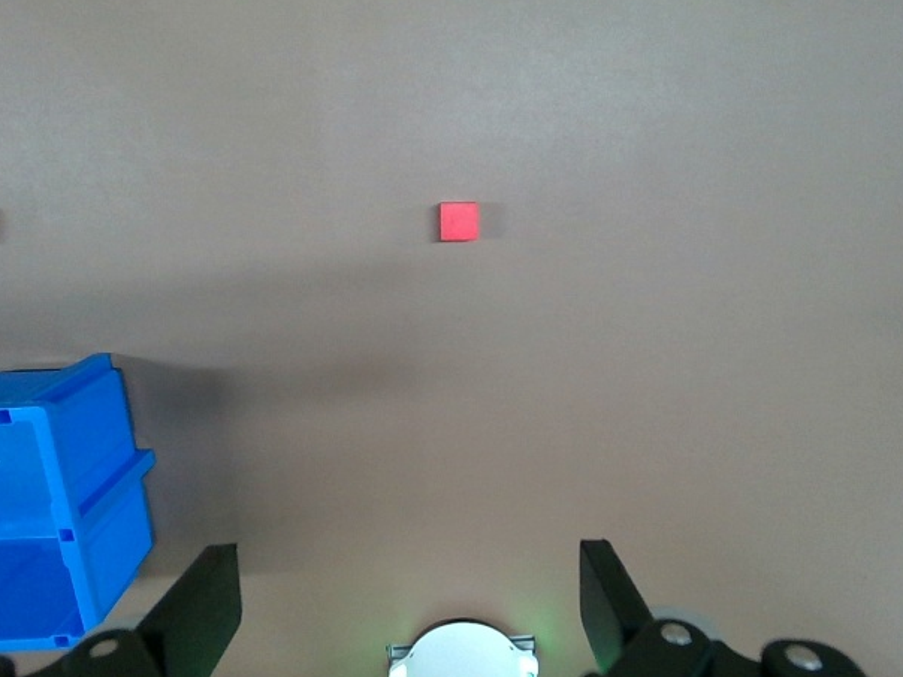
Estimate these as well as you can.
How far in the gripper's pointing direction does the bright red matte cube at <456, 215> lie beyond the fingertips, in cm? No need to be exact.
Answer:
41cm
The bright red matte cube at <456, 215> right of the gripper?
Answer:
yes
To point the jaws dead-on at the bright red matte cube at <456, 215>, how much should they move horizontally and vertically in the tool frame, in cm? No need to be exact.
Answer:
right by 2cm and up by 13cm
